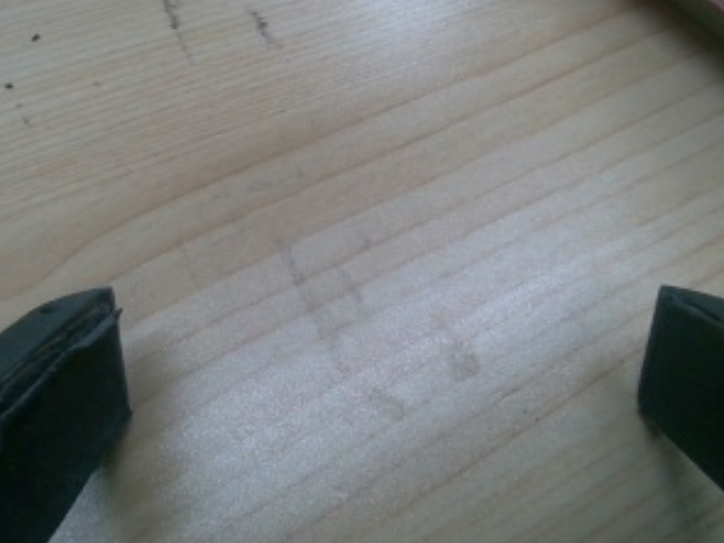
### Is the spot at pixel (651, 216) nearer to the camera than the spot at pixel (558, 13), or the other way round?
spot at pixel (651, 216)

### In this picture, how far from the camera is the spot at pixel (409, 243)? Use mm. Digits only.
113

### From this vantage point, how far off is the spot at pixel (639, 99)? Use mm. Digits only.
135

### Tell me the distance between the spot at pixel (664, 363) and the spot at pixel (651, 216). Use mm. Digits only.
47

### Is the gap between the camera and the spot at pixel (566, 505) smaller than 50 millimeters? Reply YES or NO.
NO.

